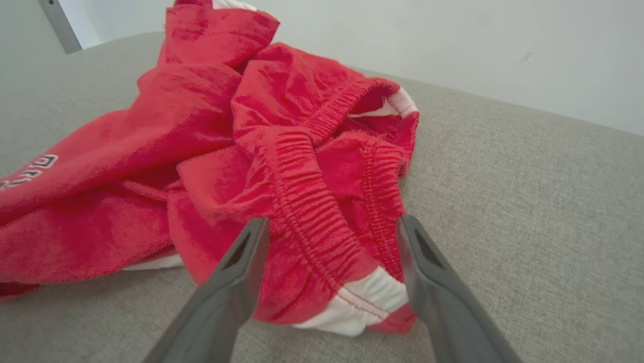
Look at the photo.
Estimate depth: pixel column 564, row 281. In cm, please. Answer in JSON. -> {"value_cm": 12.3}
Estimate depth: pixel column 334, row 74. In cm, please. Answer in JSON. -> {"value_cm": 20.8}
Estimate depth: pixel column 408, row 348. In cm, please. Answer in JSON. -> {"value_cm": 11.1}
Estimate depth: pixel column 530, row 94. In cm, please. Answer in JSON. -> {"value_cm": 44.0}
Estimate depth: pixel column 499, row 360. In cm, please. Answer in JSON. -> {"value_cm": 5.6}
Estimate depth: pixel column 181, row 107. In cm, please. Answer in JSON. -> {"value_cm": 17.9}
